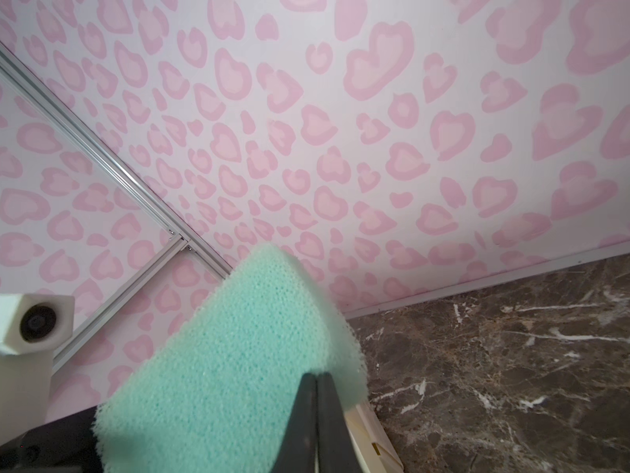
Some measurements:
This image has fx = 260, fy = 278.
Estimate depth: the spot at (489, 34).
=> 11.8 inches
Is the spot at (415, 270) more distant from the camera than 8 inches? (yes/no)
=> Yes
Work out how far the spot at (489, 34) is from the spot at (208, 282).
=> 28.9 inches
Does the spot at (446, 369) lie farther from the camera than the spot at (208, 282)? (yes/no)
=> No
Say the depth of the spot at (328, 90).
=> 15.7 inches
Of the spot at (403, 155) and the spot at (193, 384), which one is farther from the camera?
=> The spot at (403, 155)
